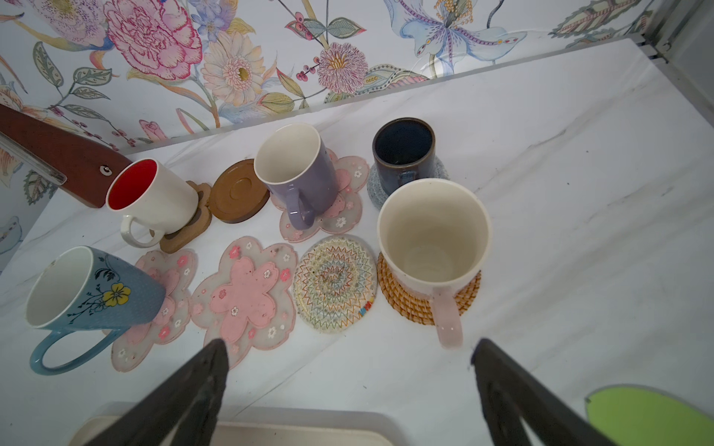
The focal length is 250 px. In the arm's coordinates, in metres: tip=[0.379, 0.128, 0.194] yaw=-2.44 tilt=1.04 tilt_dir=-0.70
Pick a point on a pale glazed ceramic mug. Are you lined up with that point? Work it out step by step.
Pale glazed ceramic mug: at (150, 194)
Where the gripper would land if it went straight down: (394, 365)
Error right in the image ≈ -0.300 m
Error up in the image ≈ 0.189 m
Image right, in the arm's axes = (cos(yaw), sin(yaw)) = (cos(-2.44), sin(-2.44)) = (-0.764, -0.645)
Image up, in the arm's axes = (-sin(yaw), cos(yaw)) = (0.645, -0.764)
Move = error right · image right + error up · image up = -0.300 · (-0.764, -0.645) + 0.189 · (0.645, -0.764) = (0.351, 0.049) m
Target = tip + move = (0.379, 0.128) + (0.351, 0.049) = (0.730, 0.177) m
Distance to move = √(0.351² + 0.049²) = 0.354 m
Lined up (within 0.02 m)? 0.354 ≥ 0.02, so no
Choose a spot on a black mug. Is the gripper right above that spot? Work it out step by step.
Black mug: at (405, 141)
Where the gripper would land if it went straight down: (394, 365)
Error right in the image ≈ 0.040 m
Error up in the image ≈ 0.207 m
Image right, in the arm's axes = (cos(yaw), sin(yaw)) = (cos(-2.44), sin(-2.44)) = (-0.764, -0.645)
Image up, in the arm's axes = (-sin(yaw), cos(yaw)) = (0.645, -0.764)
Move = error right · image right + error up · image up = 0.040 · (-0.764, -0.645) + 0.207 · (0.645, -0.764) = (0.103, -0.184) m
Target = tip + move = (0.379, 0.128) + (0.103, -0.184) = (0.482, -0.056) m
Distance to move = √(0.103² + (-0.184)²) = 0.211 m
Lined up (within 0.02 m)? 0.211 ≥ 0.02, so no
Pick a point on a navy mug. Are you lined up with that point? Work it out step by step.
Navy mug: at (90, 291)
Where the gripper would land if it went straight down: (394, 365)
Error right in the image ≈ -0.298 m
Error up in the image ≈ 0.062 m
Image right, in the arm's axes = (cos(yaw), sin(yaw)) = (cos(-2.44), sin(-2.44)) = (-0.764, -0.645)
Image up, in the arm's axes = (-sin(yaw), cos(yaw)) = (0.645, -0.764)
Move = error right · image right + error up · image up = -0.298 · (-0.764, -0.645) + 0.062 · (0.645, -0.764) = (0.268, 0.145) m
Target = tip + move = (0.379, 0.128) + (0.268, 0.145) = (0.647, 0.273) m
Distance to move = √(0.268² + 0.145²) = 0.305 m
Lined up (within 0.02 m)? 0.305 ≥ 0.02, so no
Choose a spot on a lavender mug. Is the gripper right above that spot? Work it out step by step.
Lavender mug: at (313, 188)
Where the gripper would land if it went straight down: (394, 365)
Error right in the image ≈ -0.070 m
Error up in the image ≈ 0.168 m
Image right, in the arm's axes = (cos(yaw), sin(yaw)) = (cos(-2.44), sin(-2.44)) = (-0.764, -0.645)
Image up, in the arm's axes = (-sin(yaw), cos(yaw)) = (0.645, -0.764)
Move = error right · image right + error up · image up = -0.070 · (-0.764, -0.645) + 0.168 · (0.645, -0.764) = (0.162, -0.083) m
Target = tip + move = (0.379, 0.128) + (0.162, -0.083) = (0.541, 0.045) m
Distance to move = √(0.162² + (-0.083)²) = 0.182 m
Lined up (within 0.02 m)? 0.182 ≥ 0.02, so no
